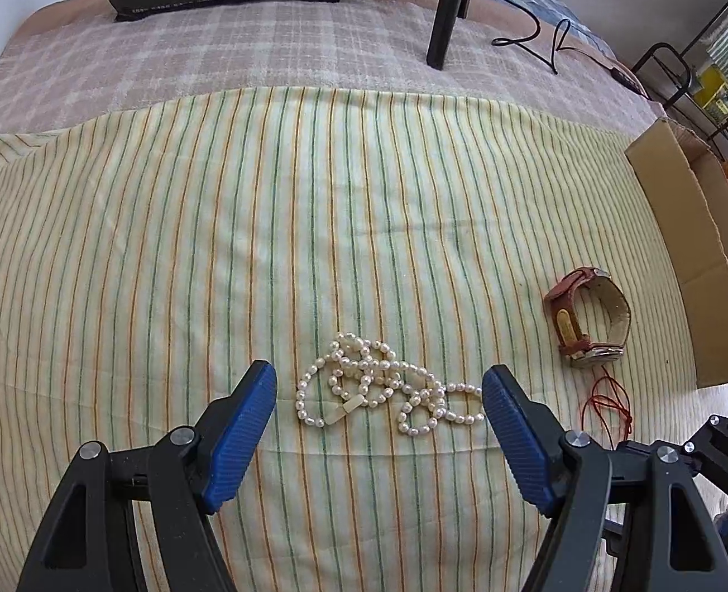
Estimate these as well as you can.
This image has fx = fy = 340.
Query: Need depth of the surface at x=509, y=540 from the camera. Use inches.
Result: 5.1 in.
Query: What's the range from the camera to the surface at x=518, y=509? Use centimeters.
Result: 13.5 cm.
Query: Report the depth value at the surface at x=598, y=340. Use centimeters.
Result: 17.4 cm.
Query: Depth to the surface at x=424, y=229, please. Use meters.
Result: 0.170 m.
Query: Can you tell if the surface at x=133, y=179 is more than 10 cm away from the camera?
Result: Yep.
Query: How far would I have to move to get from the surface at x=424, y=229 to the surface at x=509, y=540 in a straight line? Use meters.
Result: 0.168 m.
